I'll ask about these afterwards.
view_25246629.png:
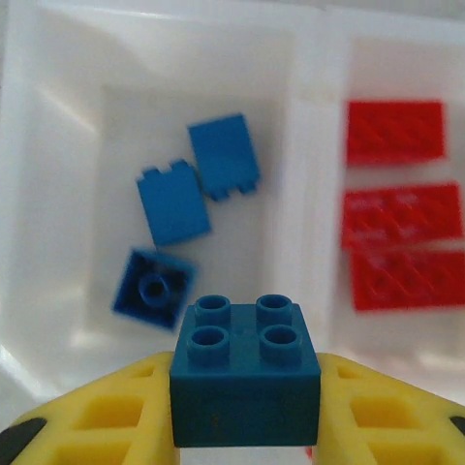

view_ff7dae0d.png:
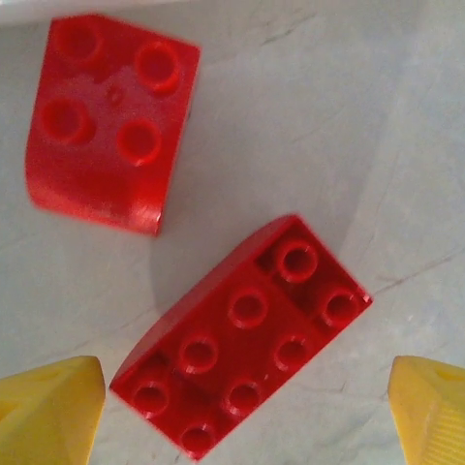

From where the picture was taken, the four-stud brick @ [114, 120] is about 81 mm away.
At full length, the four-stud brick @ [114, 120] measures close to 46 mm.
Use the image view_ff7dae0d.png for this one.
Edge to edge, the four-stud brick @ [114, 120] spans 31 mm.
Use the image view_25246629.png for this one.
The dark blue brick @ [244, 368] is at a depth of 78 mm.
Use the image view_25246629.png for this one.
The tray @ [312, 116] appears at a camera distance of 147 mm.
